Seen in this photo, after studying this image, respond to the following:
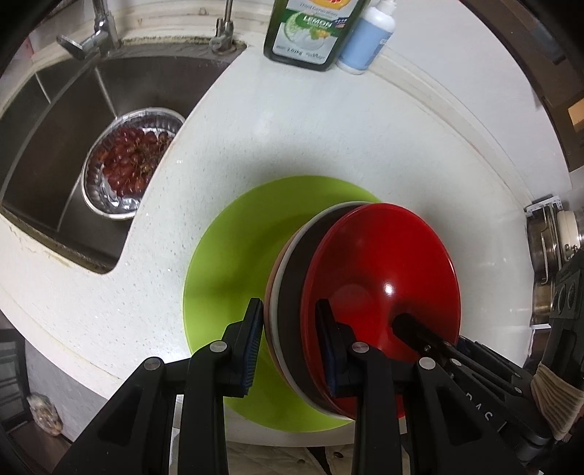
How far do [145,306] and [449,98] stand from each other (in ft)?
1.862

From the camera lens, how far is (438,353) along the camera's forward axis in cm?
10.1

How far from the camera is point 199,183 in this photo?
0.594 ft

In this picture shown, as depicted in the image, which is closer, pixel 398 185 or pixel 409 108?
pixel 398 185

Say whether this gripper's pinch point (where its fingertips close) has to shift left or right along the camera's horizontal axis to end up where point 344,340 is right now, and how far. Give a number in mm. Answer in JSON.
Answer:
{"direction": "right", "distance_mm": 23}

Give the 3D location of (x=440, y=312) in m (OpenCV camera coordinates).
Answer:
(0.108, 0.045, 0.130)

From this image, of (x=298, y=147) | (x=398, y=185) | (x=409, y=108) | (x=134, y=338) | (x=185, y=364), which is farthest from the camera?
(x=409, y=108)

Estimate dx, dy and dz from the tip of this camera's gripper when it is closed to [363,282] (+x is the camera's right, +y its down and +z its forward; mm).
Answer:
(56, -9, 29)

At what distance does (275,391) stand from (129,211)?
1.167ft

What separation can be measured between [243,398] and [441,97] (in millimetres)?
541

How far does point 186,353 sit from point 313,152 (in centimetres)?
22.1

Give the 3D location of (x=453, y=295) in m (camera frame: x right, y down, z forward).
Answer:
(0.114, 0.033, 0.124)

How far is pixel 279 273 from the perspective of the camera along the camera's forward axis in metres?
0.104

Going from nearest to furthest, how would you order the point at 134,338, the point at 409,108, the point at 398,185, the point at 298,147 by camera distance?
the point at 134,338 → the point at 298,147 → the point at 398,185 → the point at 409,108

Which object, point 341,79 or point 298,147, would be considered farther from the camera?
point 341,79

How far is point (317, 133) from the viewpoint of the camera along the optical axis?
224mm

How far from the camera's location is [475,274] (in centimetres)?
25.5

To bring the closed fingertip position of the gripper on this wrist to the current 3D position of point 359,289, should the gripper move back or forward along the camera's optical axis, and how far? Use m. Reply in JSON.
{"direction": "forward", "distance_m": 0.030}

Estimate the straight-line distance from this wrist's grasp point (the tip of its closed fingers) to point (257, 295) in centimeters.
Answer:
4.1

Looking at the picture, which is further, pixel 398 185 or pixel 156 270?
pixel 398 185

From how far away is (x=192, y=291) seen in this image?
14.0cm

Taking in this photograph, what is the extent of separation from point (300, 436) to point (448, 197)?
35.8 centimetres

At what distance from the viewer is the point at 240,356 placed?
0.075 m

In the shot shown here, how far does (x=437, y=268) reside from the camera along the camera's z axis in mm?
134

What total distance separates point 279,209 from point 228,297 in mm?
76

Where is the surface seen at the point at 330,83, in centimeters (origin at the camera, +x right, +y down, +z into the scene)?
(6.0, -23.6, 25.4)

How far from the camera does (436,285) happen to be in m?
0.135
